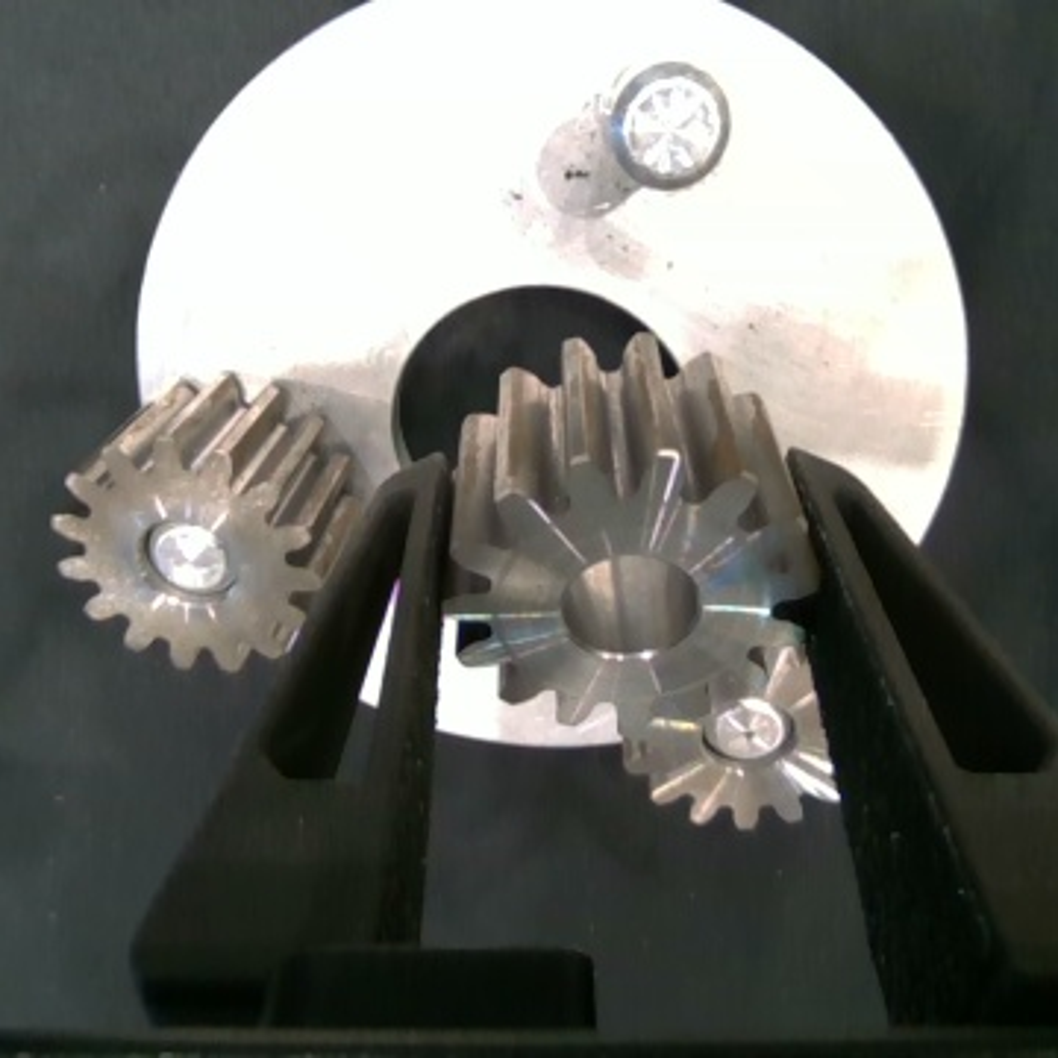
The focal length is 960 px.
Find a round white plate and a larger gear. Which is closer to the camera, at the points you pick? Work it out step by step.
Round white plate: pixel (806, 295), depth ≈ 14.9 cm
Larger gear: pixel (621, 559), depth ≈ 10.9 cm
Depths: 10.9 < 14.9
Closer to the camera: larger gear
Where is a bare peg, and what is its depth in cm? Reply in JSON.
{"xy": [665, 124], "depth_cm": 13.3}
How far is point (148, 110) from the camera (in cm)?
14.5
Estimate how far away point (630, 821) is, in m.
0.213
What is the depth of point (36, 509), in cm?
18.2
